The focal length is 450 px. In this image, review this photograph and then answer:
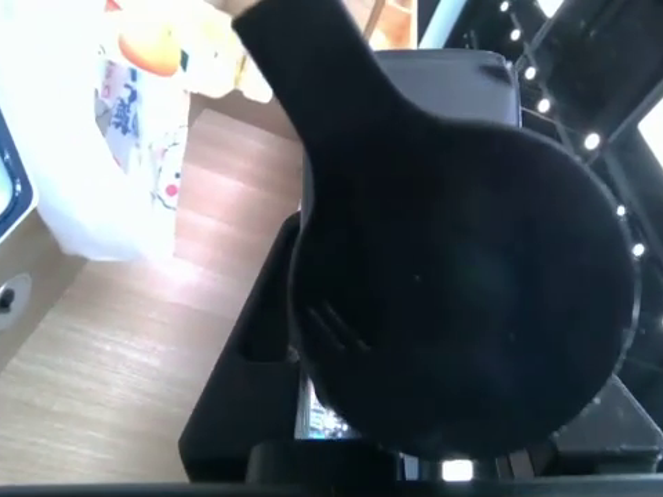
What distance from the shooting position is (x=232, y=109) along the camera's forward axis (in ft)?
2.813

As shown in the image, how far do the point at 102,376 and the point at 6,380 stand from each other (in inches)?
3.32

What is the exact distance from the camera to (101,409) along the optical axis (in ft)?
1.525

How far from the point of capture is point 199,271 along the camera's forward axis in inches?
24.48

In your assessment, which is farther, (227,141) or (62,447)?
(227,141)

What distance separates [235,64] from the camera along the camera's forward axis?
330 mm

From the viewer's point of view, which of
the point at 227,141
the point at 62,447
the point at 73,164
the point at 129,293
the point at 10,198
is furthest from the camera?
the point at 227,141

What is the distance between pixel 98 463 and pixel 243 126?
0.638m

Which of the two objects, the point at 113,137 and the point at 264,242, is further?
the point at 264,242

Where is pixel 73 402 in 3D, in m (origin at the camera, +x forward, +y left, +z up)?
(0.460, 0.259, -0.155)

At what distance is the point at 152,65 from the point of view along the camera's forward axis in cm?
32.2

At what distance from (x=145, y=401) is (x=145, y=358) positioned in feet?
0.165

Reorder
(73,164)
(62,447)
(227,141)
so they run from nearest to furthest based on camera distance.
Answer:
(73,164), (62,447), (227,141)

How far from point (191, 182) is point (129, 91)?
0.290 m

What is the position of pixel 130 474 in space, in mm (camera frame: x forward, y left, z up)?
(440, 194, -219)

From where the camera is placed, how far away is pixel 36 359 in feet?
1.549

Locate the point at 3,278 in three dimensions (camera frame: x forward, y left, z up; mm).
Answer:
(420, 301, -27)

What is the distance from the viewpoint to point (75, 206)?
1.220ft

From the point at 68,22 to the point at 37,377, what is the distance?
356 millimetres

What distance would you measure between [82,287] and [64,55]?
1.099ft

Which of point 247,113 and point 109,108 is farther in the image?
point 247,113

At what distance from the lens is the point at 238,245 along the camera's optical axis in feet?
2.231

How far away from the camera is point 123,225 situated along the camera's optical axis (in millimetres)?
427
